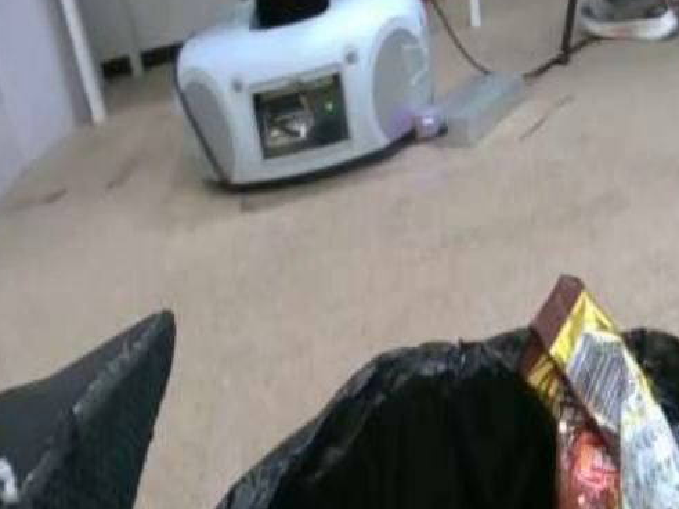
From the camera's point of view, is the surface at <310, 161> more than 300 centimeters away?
No
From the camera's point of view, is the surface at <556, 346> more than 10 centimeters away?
Yes
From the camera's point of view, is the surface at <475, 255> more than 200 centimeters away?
No
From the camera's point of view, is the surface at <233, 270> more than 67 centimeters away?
Yes
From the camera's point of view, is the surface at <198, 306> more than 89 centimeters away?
Yes
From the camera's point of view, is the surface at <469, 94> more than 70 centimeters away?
Yes
